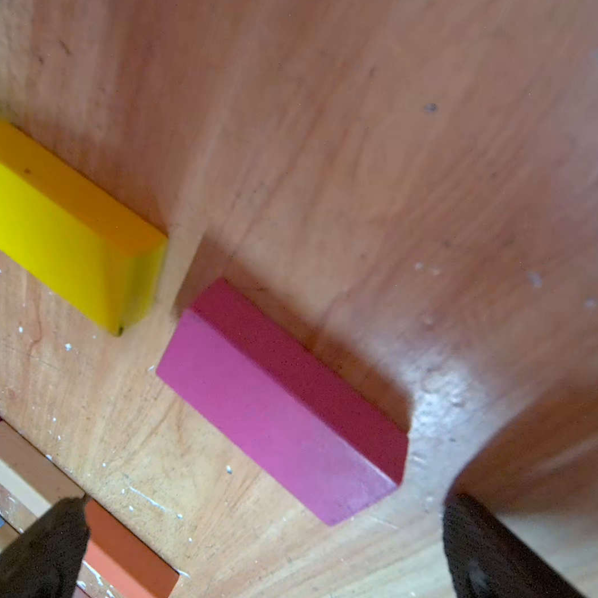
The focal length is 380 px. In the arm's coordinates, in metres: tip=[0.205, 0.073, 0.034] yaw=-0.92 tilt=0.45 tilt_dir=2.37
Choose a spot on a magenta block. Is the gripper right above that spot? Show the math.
Magenta block: at (283, 403)
Going straight down, the gripper lands at: (283, 490)
Offset right in the image ≈ 0.000 m
Offset up in the image ≈ 0.028 m
Image right, in the arm's axes = (cos(yaw), sin(yaw)) = (cos(-0.92), sin(-0.92)) = (0.606, -0.796)
Image up, in the arm's axes = (-sin(yaw), cos(yaw)) = (0.796, 0.606)
Move = offset right · image right + offset up · image up = 0.000 · (0.606, -0.796) + 0.028 · (0.796, 0.606) = (0.022, 0.017) m
Goal = tip + move = (0.205, 0.073) + (0.022, 0.017) = (0.227, 0.090) m
Length of the move = √(0.022² + 0.017²) = 0.028 m
Lined up (within 0.02 m)? 0.028 ≥ 0.02, so no
